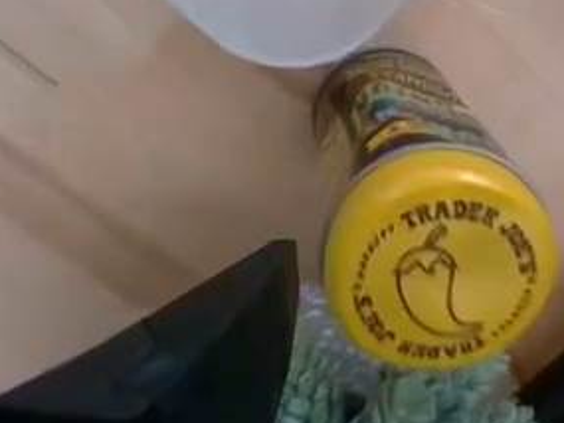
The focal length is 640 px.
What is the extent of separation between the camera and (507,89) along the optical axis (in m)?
0.220

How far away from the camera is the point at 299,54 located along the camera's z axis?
0.145m

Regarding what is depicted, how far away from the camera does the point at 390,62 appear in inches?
7.90

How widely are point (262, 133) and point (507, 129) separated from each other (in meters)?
0.089

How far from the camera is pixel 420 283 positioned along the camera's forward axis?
0.128 meters

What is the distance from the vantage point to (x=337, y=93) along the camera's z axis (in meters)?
0.198

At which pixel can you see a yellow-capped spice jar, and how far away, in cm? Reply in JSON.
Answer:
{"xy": [430, 248], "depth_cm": 12.6}

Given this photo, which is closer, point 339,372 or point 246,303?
point 246,303

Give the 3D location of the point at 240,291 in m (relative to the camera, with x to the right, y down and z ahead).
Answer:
(-0.005, 0.010, 0.086)

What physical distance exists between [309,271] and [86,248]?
84mm

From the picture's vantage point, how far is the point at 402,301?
13.0cm

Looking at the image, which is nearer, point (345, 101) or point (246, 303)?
point (246, 303)

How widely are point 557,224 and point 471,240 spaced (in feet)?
0.449

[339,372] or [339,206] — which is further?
[339,372]

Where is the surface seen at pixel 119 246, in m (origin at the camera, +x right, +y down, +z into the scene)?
(-0.059, 0.012, 0.260)

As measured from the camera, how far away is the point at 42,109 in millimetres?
238

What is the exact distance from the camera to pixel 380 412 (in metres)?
0.166

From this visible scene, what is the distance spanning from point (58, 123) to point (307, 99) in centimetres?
8.6
